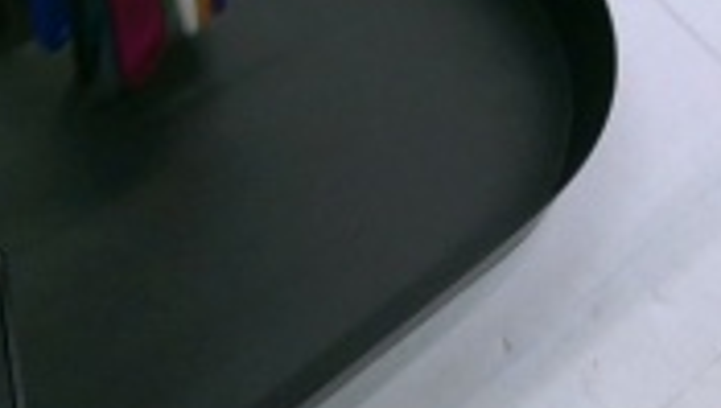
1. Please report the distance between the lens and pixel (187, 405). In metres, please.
0.218 metres.
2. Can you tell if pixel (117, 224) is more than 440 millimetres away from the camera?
Nope.
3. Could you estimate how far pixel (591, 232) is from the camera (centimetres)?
26.1 centimetres.
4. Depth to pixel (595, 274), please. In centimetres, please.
25.5 centimetres.
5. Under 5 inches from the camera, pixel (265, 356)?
Nope.
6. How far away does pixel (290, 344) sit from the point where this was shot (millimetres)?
230 millimetres.
